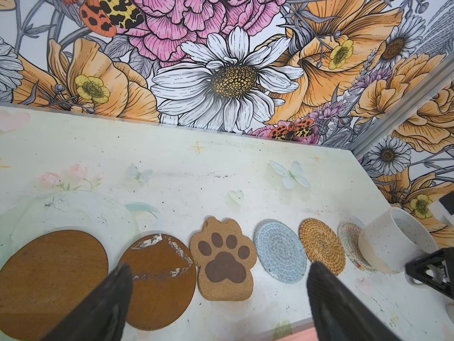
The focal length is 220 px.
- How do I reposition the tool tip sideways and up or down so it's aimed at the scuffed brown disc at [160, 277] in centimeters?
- 8.4 centimetres left; 18.5 centimetres down
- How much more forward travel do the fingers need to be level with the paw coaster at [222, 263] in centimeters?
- ~17.0 centimetres
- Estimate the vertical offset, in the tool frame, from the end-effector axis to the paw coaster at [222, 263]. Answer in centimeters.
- 21.2 centimetres down
